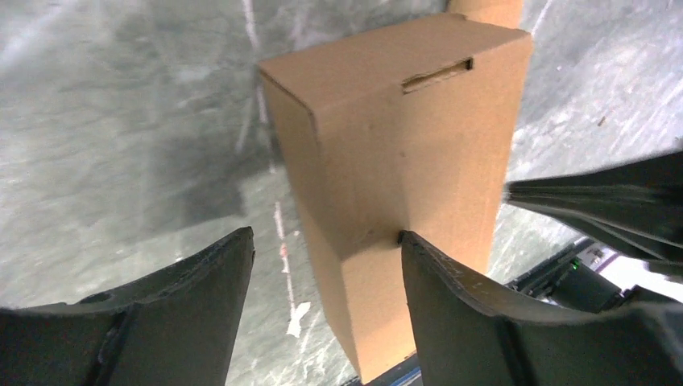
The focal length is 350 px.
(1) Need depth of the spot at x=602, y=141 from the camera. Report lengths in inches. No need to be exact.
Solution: 13 inches
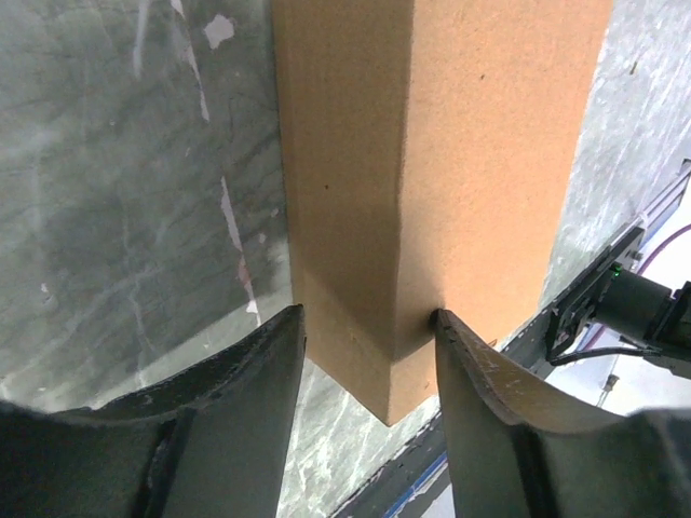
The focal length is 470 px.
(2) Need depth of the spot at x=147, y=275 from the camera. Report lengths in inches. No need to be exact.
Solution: 5 inches
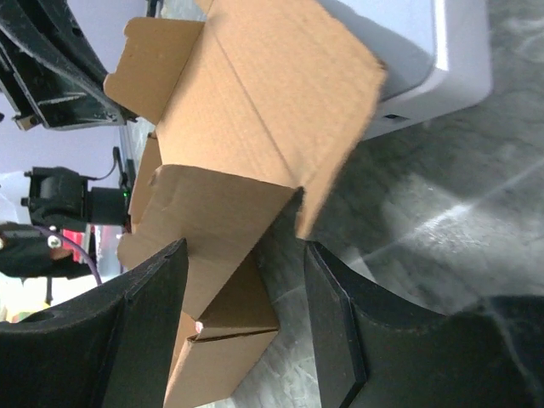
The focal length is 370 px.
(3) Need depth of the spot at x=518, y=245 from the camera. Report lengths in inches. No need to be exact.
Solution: 4 inches
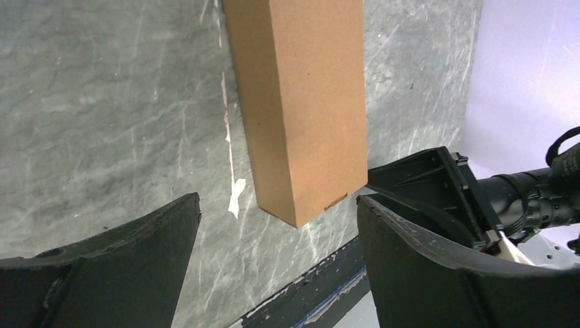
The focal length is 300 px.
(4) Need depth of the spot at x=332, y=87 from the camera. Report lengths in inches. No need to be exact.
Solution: 8 inches
